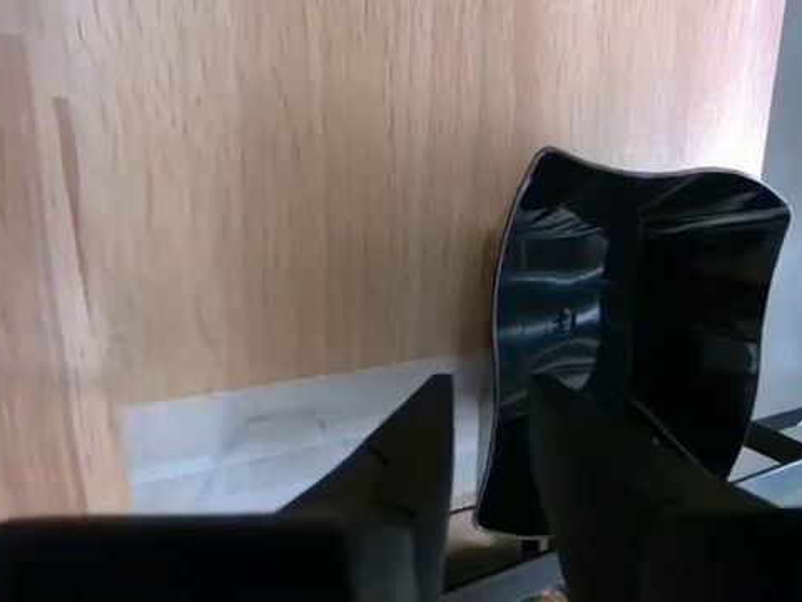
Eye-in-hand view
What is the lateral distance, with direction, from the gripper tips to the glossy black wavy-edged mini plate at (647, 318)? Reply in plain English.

I'd say 45 mm to the right.

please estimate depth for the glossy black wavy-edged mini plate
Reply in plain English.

It's roughly 150 mm from the lens.

